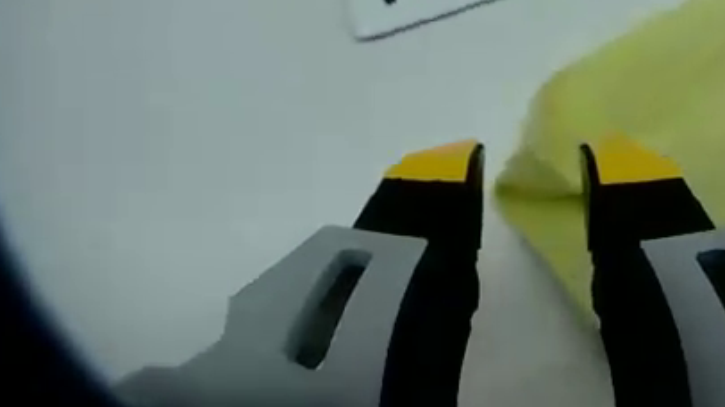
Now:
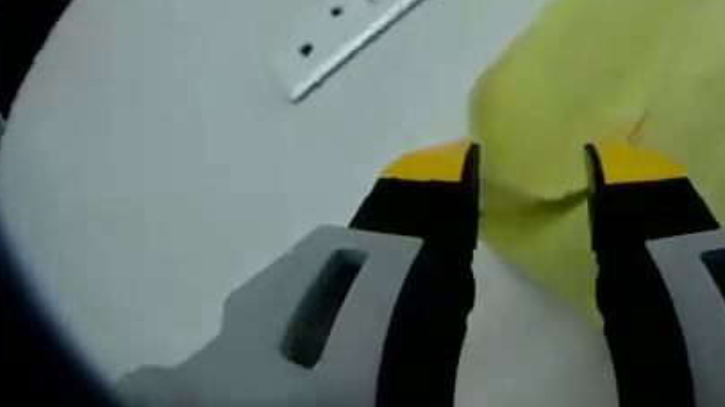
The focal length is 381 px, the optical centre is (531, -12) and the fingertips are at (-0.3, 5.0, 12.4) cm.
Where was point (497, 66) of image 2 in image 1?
[553, 83]
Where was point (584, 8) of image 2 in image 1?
[646, 51]
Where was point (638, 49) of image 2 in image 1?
[680, 100]
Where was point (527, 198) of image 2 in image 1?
[568, 189]
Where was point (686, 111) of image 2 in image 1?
[703, 165]
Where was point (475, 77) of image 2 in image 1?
[538, 86]
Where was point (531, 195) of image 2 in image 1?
[571, 186]
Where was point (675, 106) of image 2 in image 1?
[696, 157]
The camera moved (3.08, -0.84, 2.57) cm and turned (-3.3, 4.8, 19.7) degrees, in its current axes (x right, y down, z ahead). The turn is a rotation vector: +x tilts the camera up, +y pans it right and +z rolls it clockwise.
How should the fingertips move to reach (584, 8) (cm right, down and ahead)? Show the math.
Match in image 1: (646, 51)
Lens distortion: too large to triangulate
Depth by eye ≈ 21.3 cm
Right of the camera = (x − centre x) × depth / focal length = (584 − 531) × 21.3 / 381 = 3.0 cm
Down from the camera = (y − centre y) × depth / focal length = (8 − (-12)) × 21.3 / 381 = 1.1 cm
From the fingertips = (right, down, depth) − fingertips = (3.0, 1.1, 21.3) − (-0.3, 5.0, 12.4) = (3.3, -3.9, 8.9) cm
Between the fingers? no
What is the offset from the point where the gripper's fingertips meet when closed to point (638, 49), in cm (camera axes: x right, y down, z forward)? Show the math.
Match in image 1: (680, 100)
Lens distortion: too large to triangulate
Depth by eye ≈ 18.8 cm
Right of the camera ≈ 5.5 cm
Down from the camera ≈ 3.1 cm
From the fingertips = (right, down, depth) − fingertips = (5.5, 3.1, 18.8) − (-0.3, 5.0, 12.4) = (5.8, -1.9, 6.4) cm
Between the fingers? no
